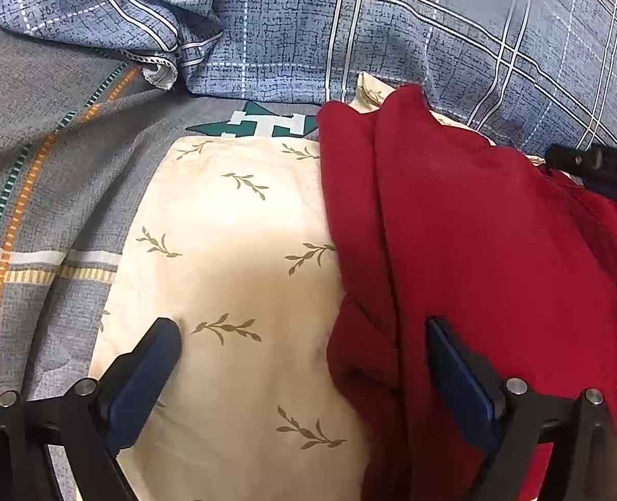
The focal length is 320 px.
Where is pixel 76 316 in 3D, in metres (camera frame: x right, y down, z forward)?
(-0.102, 0.031, 0.110)

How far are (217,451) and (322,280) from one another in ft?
0.260

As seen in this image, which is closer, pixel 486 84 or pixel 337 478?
pixel 337 478

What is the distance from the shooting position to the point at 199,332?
0.112m

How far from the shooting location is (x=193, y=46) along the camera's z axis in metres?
0.187

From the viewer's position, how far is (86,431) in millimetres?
50

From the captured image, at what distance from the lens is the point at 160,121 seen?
0.187m

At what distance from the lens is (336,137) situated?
15.5 cm

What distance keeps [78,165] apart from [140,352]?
10.8cm

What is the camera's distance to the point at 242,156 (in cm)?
16.7

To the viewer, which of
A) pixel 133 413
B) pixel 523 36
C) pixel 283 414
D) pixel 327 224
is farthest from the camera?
pixel 523 36

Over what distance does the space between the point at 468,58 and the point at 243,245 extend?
22.6 cm

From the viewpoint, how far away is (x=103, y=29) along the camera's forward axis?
0.419ft

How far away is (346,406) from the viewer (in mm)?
104

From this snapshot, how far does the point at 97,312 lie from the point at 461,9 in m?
0.307

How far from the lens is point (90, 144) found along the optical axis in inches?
5.22

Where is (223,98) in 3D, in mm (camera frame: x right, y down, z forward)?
(-69, -123, 228)

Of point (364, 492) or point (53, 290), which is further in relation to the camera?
point (53, 290)

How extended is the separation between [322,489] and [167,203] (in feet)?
0.467

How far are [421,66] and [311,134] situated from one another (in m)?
0.105

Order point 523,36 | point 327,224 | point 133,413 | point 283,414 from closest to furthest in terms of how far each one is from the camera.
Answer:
point 133,413 → point 283,414 → point 327,224 → point 523,36

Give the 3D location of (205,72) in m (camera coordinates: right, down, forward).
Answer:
(-0.082, -0.140, 0.212)

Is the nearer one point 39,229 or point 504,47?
point 39,229
